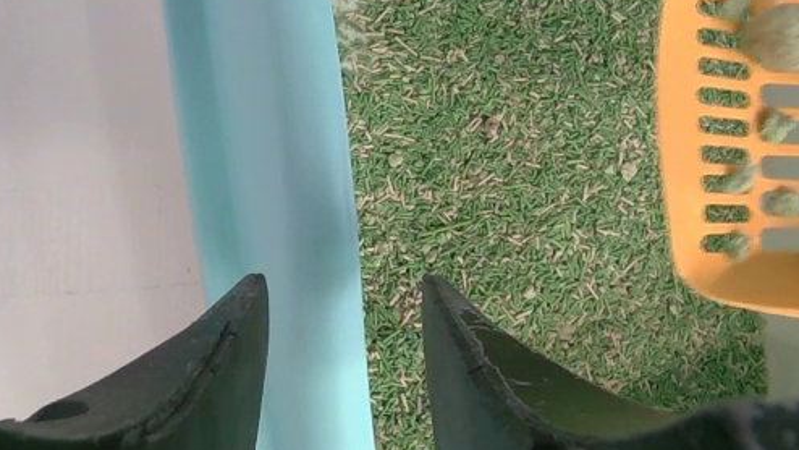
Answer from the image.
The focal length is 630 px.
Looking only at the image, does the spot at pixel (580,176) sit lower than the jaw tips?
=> no
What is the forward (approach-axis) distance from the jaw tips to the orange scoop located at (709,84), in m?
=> 0.059
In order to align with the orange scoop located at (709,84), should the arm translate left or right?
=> right
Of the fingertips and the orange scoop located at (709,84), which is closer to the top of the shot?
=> the orange scoop located at (709,84)
